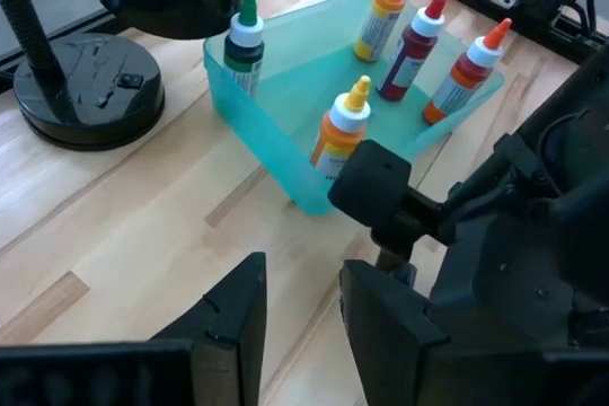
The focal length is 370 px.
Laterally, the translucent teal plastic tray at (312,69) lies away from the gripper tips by 3.3cm to the right.
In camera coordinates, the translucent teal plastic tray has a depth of 42.2cm.
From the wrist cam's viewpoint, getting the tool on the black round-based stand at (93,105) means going up.
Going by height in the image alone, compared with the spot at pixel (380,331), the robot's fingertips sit higher.
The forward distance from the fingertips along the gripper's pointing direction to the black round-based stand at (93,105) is 22.6cm.
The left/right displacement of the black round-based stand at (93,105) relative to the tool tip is 16.8cm to the left.
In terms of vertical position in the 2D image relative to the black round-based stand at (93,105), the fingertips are further down.
